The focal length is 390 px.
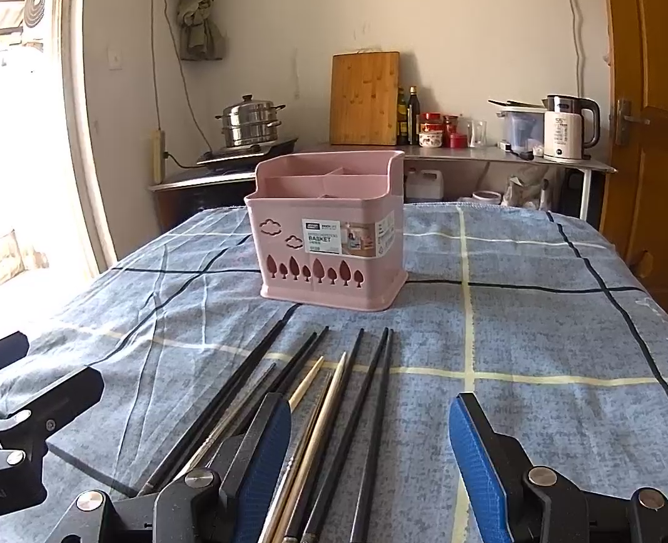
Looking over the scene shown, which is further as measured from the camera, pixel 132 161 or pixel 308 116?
pixel 308 116

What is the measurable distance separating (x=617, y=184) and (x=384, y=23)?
1.19m

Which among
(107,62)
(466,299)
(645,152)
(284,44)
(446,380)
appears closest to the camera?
(446,380)

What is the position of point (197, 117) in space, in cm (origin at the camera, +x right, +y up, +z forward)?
(-69.6, 78.5, 176.3)

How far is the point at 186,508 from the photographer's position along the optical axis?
62mm

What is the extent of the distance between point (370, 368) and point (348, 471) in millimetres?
93

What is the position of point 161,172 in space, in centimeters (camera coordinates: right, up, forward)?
(-76.4, 44.6, 154.2)

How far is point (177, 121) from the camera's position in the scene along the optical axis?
1631mm

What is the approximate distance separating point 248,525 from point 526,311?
12.80 inches

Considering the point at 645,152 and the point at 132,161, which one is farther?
the point at 132,161

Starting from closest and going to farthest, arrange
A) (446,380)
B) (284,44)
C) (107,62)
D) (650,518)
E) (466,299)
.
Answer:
(650,518), (446,380), (466,299), (107,62), (284,44)

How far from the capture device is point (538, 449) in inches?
7.38

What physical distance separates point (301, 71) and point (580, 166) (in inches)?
50.65

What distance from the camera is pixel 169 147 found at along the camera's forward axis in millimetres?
1604

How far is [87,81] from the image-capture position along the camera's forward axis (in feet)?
3.68

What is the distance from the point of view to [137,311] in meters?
0.41

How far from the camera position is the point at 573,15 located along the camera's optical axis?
3.872ft

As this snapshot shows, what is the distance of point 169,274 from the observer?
50.1 centimetres

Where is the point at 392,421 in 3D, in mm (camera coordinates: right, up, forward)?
(36, -95, 229)

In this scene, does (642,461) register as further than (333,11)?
No

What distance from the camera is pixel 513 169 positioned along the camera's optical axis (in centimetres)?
153.6

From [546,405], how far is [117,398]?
329mm

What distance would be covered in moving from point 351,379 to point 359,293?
4.30 inches
